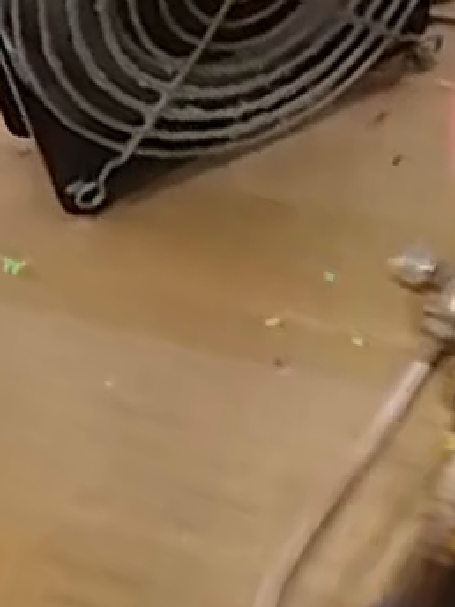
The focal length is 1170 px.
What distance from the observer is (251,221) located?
31.6 centimetres

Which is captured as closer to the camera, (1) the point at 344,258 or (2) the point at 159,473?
(2) the point at 159,473

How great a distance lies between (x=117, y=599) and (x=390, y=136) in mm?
146

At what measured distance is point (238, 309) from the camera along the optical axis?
299mm

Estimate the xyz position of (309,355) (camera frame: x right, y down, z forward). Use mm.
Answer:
(20, 13, 287)

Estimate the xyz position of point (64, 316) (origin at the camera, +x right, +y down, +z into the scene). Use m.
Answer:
(-0.042, 0.003, 0.305)

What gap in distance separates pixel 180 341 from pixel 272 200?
0.169 feet

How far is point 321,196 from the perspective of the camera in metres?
0.318

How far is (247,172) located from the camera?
12.83 inches

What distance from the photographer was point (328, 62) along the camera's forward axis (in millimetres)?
313

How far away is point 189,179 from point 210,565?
113 mm

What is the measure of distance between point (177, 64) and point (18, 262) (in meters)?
0.069

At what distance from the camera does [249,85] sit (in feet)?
1.010

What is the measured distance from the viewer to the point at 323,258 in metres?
0.304

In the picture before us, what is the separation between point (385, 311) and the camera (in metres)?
0.290

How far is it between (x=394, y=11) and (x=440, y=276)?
0.129m

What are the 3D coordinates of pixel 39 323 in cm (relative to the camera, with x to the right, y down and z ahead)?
(-4.8, 0.5, 30.5)

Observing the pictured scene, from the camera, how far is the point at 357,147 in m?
0.327

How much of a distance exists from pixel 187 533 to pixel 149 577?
0.042 ft

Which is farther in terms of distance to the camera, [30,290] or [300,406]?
[30,290]
